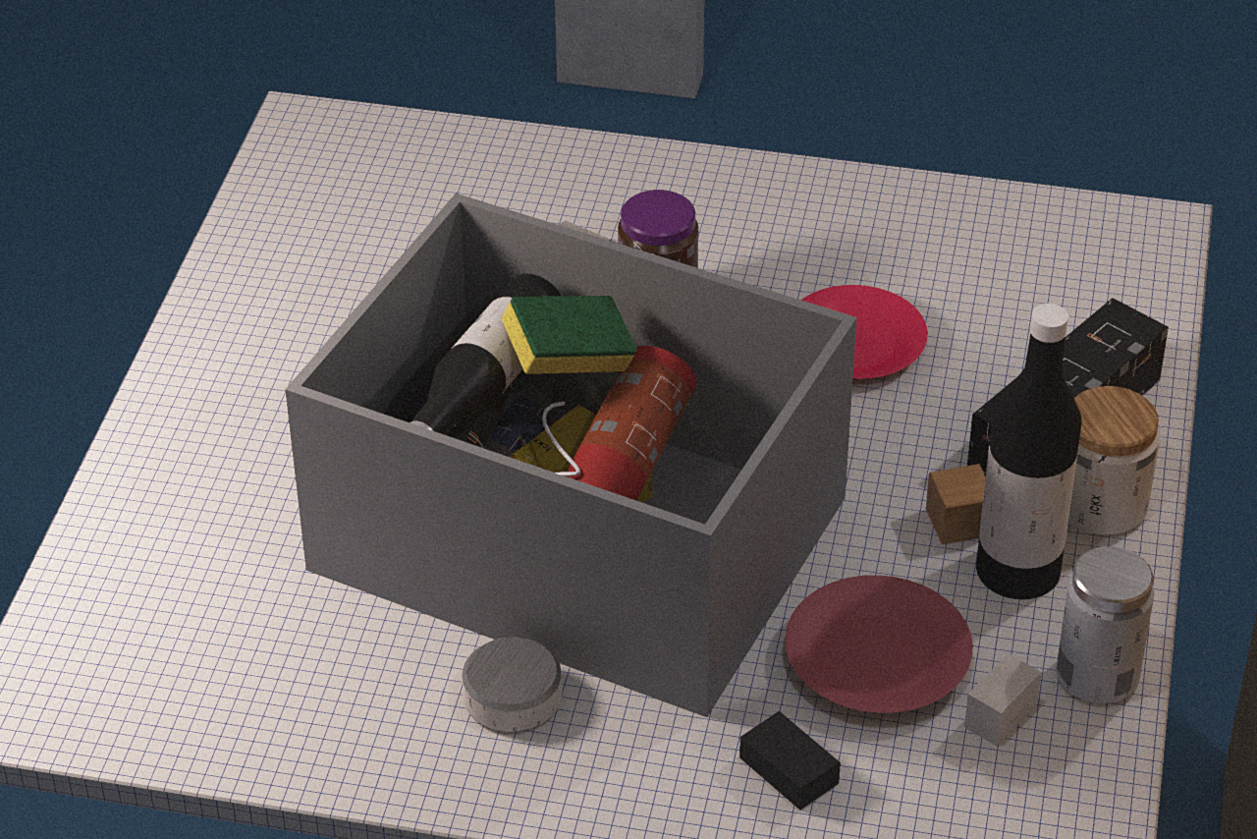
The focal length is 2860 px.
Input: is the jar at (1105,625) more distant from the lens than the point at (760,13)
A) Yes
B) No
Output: B
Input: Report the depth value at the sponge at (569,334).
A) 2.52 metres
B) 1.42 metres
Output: A
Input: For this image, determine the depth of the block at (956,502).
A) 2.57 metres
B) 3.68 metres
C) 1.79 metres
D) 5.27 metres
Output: A
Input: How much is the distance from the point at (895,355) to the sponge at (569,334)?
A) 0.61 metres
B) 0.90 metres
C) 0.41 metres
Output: C
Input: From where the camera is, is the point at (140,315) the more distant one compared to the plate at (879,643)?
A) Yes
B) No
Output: A
